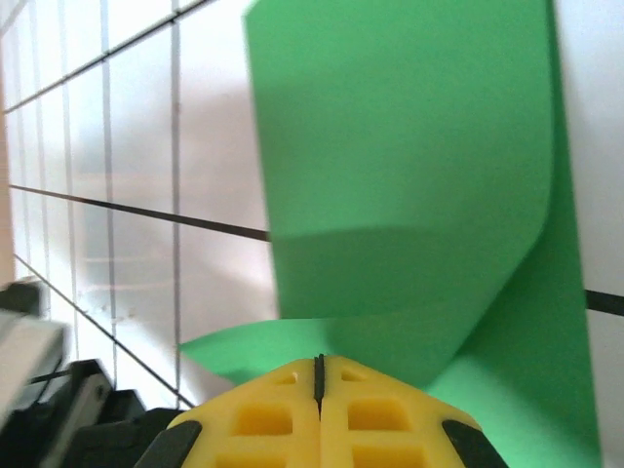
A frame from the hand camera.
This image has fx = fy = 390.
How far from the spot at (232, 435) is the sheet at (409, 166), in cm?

7.9 cm

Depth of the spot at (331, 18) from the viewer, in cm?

12.1 cm

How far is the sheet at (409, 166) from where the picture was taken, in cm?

10.6 cm

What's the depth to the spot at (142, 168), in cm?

22.8 cm

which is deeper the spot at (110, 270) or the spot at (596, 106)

the spot at (110, 270)

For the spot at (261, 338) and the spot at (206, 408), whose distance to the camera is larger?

the spot at (261, 338)

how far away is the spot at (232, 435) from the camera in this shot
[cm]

6.3 cm

